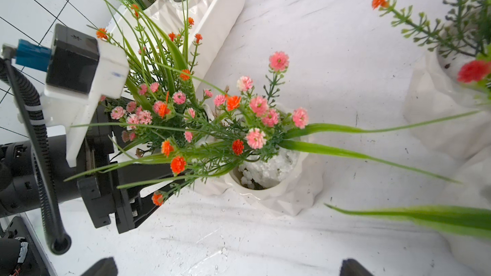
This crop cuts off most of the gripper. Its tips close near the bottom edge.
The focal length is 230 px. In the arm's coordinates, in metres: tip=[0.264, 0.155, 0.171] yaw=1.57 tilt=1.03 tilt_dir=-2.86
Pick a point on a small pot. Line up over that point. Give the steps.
Small pot: pixel (288, 197)
Going straight down, the gripper lands at: (297, 275)
Offset right in the picture ≈ 0.013 m, ignoring height (the point only appears left of the landing spot because of the viewpoint)
Offset up in the picture ≈ 0.052 m
Picture right, in the arm's axes = (cos(yaw), sin(yaw)) = (cos(1.57), sin(1.57)) = (0.001, 1.000)
Picture up, in the arm's axes = (-sin(yaw), cos(yaw)) = (-1.000, 0.001)
Move = offset right × picture right + offset up × picture up = 0.013 × (0.001, 1.000) + 0.052 × (-1.000, 0.001) = (-0.052, 0.013) m
New position = tip + move = (0.264, 0.155) + (-0.052, 0.013) = (0.212, 0.168) m
Length of the move = √((-0.052)² + 0.013²) = 0.054 m
Lined up before moving (within 0.02 m)? 0.054 ≥ 0.02, so no
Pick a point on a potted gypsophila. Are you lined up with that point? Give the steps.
Potted gypsophila: pixel (474, 37)
Going straight down, the gripper lands at: (297, 275)
Offset right in the picture ≈ 0.141 m
Offset up in the picture ≈ 0.116 m
Picture right, in the arm's axes = (cos(yaw), sin(yaw)) = (cos(1.57), sin(1.57)) = (0.001, 1.000)
Picture up, in the arm's axes = (-sin(yaw), cos(yaw)) = (-1.000, 0.001)
Move = offset right × picture right + offset up × picture up = 0.141 × (0.001, 1.000) + 0.116 × (-1.000, 0.001) = (-0.116, 0.141) m
New position = tip + move = (0.264, 0.155) + (-0.116, 0.141) = (0.148, 0.296) m
Length of the move = √((-0.116)² + 0.141²) = 0.183 m
Lined up (within 0.02 m)? 0.183 ≥ 0.02, so no
